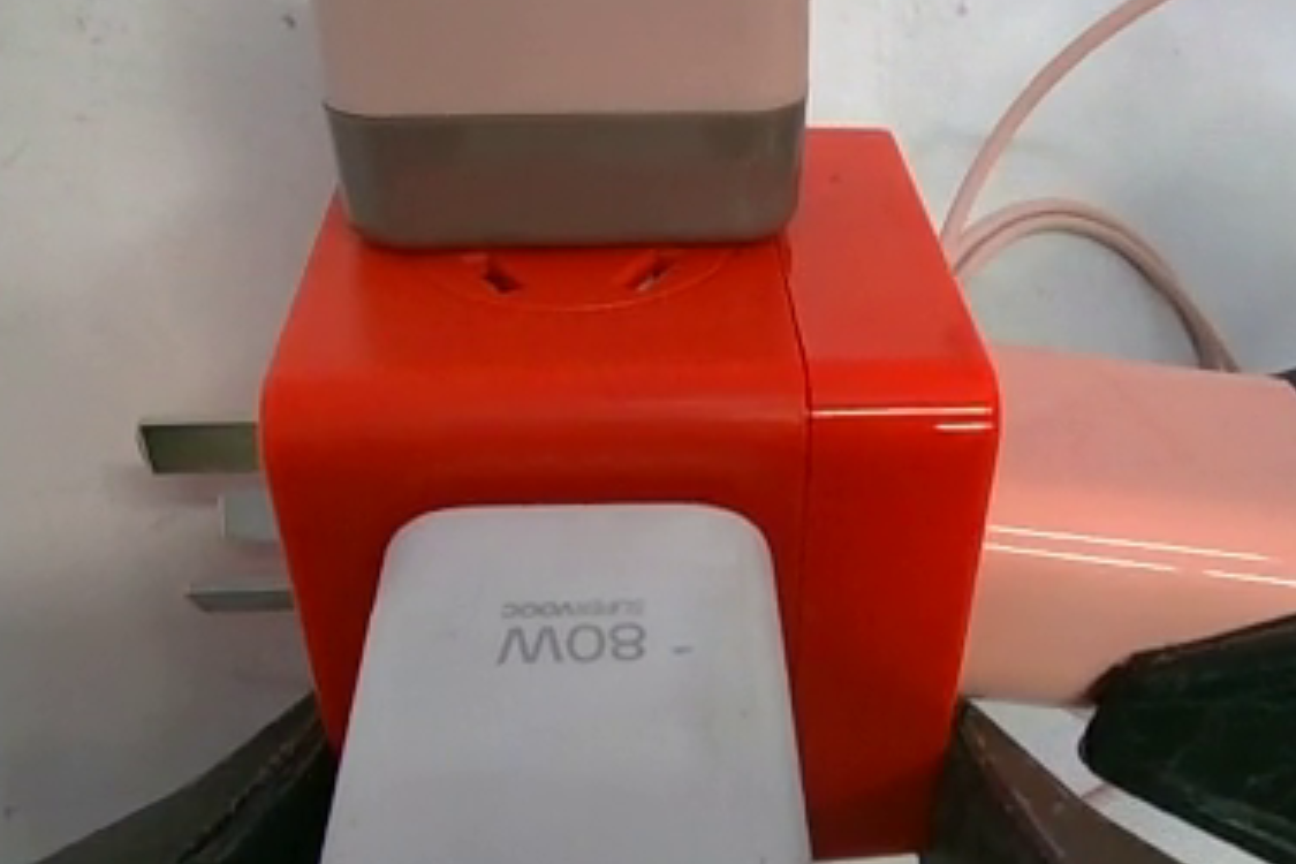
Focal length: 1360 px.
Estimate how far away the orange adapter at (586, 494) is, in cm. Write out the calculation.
Real size ≈ 5.8 cm
Edge pixels: (267, 494), (990, 494)
Apparent size = 990 - 267 = 723 px
Depth = focal length × real size / apparent size = 1360 × 5.8 / 723 = 10.9 cm
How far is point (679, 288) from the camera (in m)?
0.117
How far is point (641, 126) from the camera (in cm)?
11.1
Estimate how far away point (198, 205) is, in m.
0.162
